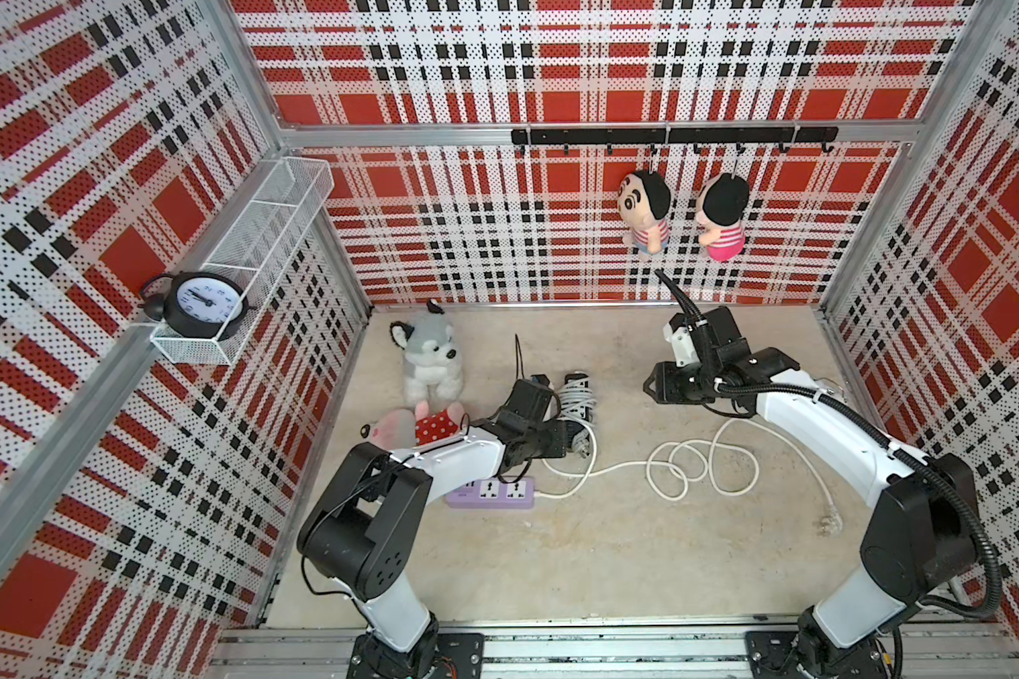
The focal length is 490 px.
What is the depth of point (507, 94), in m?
0.880
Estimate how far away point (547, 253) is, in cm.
117.7
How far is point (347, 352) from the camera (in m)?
1.212
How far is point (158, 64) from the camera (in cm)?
67.2
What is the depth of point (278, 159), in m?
0.888
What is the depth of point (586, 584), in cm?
83.0
